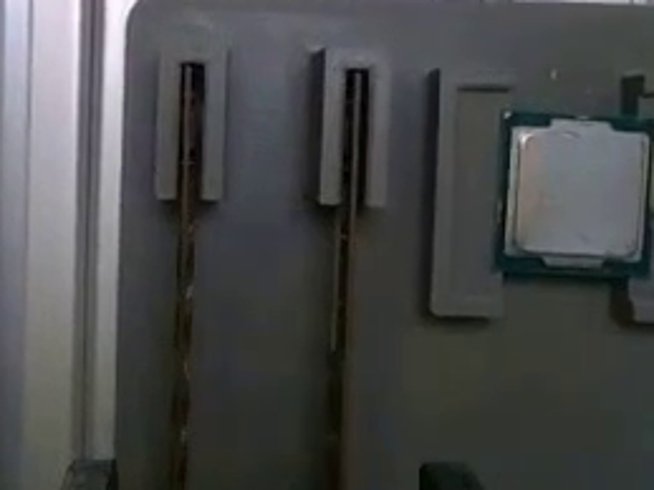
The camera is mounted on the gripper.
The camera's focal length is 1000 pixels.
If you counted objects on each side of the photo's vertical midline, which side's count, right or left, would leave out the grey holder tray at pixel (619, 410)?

left

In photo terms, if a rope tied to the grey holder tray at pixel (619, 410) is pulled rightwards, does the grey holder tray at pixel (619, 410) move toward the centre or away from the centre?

away from the centre

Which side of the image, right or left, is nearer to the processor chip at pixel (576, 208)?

right

